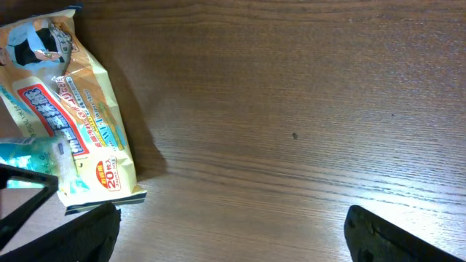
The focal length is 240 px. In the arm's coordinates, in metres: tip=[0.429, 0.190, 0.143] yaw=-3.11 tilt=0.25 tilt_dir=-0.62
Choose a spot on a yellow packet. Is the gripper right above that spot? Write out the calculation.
Yellow packet: pixel (57, 94)
Spot straight below the gripper: (261, 125)
Error right in the picture ≈ -0.192 m
Error up in the picture ≈ 0.029 m
Picture right, in the arm's axes = (cos(yaw), sin(yaw)) = (cos(-3.11), sin(-3.11)) = (-1.000, -0.032)
Picture up, in the arm's axes = (-sin(yaw), cos(yaw)) = (0.032, -1.000)
Move = error right * picture right + error up * picture up = -0.192 * (-1.000, -0.032) + 0.029 * (0.032, -1.000) = (0.193, -0.023) m
New position = tip + move = (0.429, 0.190) + (0.193, -0.023) = (0.622, 0.167) m
Distance to move = sqrt(0.193^2 + (-0.023)^2) = 0.194 m
Lined up (within 0.02 m)? 0.194 >= 0.02, so no
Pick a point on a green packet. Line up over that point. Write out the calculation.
Green packet: pixel (34, 153)
Spot straight below the gripper: (261, 125)
Error right in the picture ≈ -0.221 m
Error up in the picture ≈ -0.029 m
Picture right, in the arm's axes = (cos(yaw), sin(yaw)) = (cos(-3.11), sin(-3.11)) = (-1.000, -0.032)
Picture up, in the arm's axes = (-sin(yaw), cos(yaw)) = (0.032, -1.000)
Move = error right * picture right + error up * picture up = -0.221 * (-1.000, -0.032) + (-0.029) * (0.032, -1.000) = (0.220, 0.036) m
New position = tip + move = (0.429, 0.190) + (0.220, 0.036) = (0.649, 0.226) m
Distance to move = sqrt(0.220^2 + 0.036^2) = 0.223 m
Lined up before the move (within 0.02 m)? 0.223 >= 0.02, so no
